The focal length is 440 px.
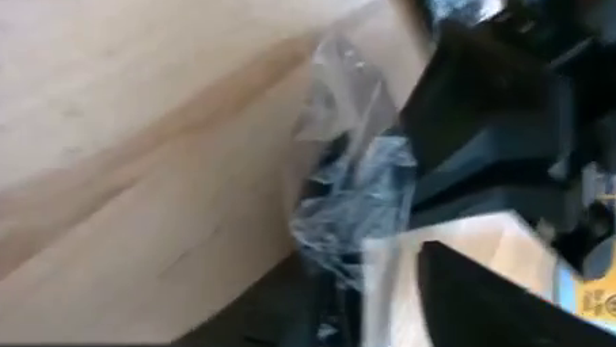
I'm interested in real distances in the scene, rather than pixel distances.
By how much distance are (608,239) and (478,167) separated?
0.08 meters

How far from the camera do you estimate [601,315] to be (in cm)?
42.5

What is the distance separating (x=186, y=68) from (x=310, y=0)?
2.32 inches

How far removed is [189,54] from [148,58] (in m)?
0.01

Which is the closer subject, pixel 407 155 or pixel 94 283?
pixel 94 283

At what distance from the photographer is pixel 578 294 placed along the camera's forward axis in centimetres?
43.7

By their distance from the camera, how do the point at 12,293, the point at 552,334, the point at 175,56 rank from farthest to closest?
the point at 175,56
the point at 12,293
the point at 552,334

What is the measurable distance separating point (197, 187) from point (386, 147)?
0.196 ft

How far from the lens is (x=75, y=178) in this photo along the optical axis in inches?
3.65

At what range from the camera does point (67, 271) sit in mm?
91

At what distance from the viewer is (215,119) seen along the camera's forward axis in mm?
120

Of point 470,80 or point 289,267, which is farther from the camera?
point 470,80

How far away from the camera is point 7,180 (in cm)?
8.3

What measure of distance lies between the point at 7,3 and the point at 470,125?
0.388ft

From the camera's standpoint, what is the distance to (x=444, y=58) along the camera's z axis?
0.471 ft

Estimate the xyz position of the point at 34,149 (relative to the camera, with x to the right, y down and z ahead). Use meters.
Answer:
(-0.053, -0.005, 0.087)

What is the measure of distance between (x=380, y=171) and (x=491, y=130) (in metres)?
0.04

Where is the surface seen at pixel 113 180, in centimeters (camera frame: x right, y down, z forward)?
(-4.3, 0.2, 9.9)

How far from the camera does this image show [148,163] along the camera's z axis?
105 mm

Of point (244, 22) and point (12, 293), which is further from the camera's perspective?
point (244, 22)

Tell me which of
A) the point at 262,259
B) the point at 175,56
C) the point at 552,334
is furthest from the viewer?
the point at 262,259

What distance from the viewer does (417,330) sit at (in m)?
0.21

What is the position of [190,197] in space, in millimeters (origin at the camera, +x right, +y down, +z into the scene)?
(-30, 6, 114)
